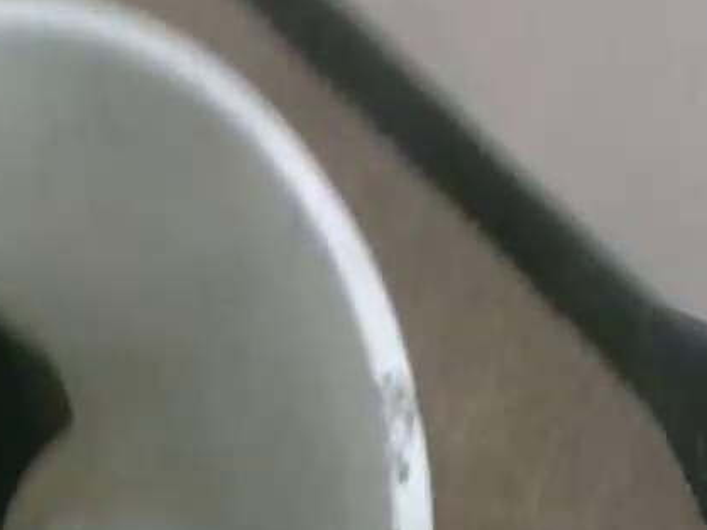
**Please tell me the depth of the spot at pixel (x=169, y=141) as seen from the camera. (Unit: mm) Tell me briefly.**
The distance from the camera to the spot at pixel (x=169, y=141) is 298mm.

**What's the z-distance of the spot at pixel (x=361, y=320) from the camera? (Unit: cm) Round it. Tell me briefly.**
The camera sees the spot at pixel (x=361, y=320) at a depth of 24cm.

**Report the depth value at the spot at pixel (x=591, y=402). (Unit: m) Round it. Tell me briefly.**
From the lens, the spot at pixel (x=591, y=402) is about 0.55m away.

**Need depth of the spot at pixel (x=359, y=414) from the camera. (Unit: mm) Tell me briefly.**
From the viewpoint of this photo, the spot at pixel (x=359, y=414) is 243mm away.

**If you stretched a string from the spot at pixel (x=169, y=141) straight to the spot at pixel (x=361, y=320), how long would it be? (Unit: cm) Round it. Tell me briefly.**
The estimated distance from the spot at pixel (x=361, y=320) to the spot at pixel (x=169, y=141) is 10cm.

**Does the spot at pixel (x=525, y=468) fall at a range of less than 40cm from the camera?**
no

